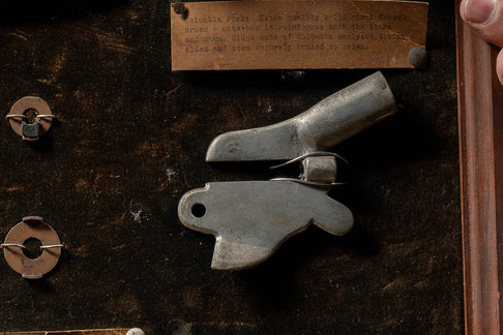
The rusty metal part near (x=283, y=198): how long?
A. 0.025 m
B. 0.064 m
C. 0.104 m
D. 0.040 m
C
